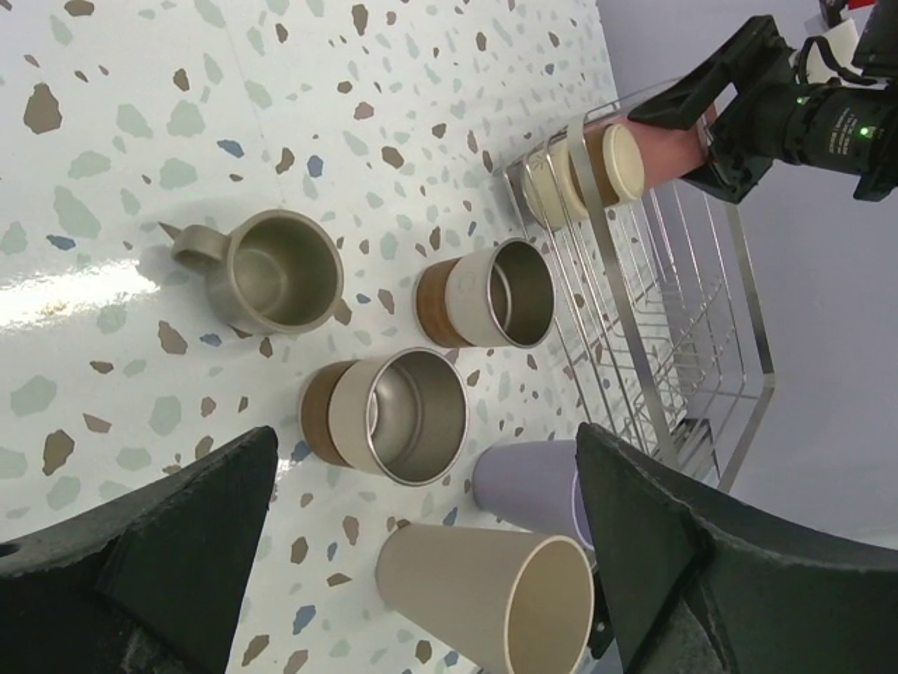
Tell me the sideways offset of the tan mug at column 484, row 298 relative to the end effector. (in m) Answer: That's 0.027 meters to the right.
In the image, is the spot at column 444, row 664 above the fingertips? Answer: No.
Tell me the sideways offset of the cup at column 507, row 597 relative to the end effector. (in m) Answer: That's 0.034 meters to the right.
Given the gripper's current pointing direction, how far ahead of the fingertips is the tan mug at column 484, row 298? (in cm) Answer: About 18.0 centimeters along the axis.
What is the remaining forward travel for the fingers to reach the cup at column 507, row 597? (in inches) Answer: I'd say 0.4 inches.
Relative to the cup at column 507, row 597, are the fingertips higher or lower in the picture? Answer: The fingertips are higher in the picture.
